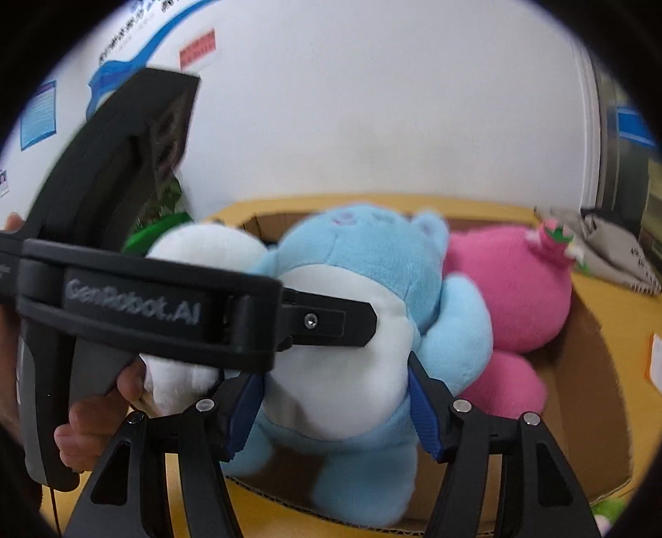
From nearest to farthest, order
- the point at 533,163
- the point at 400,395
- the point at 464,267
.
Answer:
the point at 400,395 < the point at 464,267 < the point at 533,163

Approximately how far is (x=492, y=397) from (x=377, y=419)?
0.341 ft

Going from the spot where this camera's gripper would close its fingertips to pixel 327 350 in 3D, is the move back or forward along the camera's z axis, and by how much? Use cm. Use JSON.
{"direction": "back", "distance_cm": 2.7}

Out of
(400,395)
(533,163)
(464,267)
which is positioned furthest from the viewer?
(533,163)

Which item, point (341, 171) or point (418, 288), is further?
point (341, 171)

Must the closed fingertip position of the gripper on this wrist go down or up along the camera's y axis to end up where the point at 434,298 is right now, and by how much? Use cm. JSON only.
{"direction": "up", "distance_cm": 3.0}

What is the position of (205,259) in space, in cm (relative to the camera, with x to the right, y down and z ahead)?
(-9.4, -2.0, 17.2)

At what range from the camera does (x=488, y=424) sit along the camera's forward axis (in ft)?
0.202

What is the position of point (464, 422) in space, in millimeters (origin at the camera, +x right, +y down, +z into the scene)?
(42, 43, 64)

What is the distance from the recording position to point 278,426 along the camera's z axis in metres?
0.105

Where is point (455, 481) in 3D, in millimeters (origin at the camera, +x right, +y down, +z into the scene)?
(31, 49, 44)

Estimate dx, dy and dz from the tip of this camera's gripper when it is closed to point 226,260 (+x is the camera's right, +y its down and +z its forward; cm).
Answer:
(-8.0, -5.6, 5.0)

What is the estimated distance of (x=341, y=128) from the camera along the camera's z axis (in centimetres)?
62.2

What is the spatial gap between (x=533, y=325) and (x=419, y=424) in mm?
142

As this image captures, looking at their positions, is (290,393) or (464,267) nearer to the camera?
(290,393)

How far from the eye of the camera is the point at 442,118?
1.742 feet

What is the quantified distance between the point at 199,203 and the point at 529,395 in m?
1.154

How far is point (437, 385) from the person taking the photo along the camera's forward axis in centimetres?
8.7

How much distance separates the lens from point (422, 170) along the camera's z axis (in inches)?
25.14

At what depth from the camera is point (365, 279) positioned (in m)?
0.115

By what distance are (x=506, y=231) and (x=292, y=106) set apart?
708 mm

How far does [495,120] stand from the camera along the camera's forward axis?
0.484 metres

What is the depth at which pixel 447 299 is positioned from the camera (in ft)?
0.439

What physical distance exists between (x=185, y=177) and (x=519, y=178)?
1.230 m

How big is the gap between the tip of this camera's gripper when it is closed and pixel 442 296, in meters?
0.070

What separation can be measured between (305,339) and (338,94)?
72.7cm

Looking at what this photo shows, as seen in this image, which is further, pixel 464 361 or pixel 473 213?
pixel 473 213
